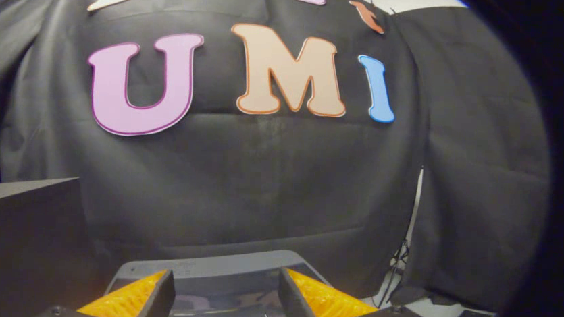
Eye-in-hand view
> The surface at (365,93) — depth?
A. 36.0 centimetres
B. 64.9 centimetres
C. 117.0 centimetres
B.
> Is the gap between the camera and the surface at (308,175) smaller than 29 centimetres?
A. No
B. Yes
A.
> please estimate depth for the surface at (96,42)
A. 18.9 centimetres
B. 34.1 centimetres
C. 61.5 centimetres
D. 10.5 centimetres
B.
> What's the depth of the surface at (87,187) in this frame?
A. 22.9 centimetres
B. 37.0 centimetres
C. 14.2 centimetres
B.
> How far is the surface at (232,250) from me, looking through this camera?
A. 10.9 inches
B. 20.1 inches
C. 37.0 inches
B.
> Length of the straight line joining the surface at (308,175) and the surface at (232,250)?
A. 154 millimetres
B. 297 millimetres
B.
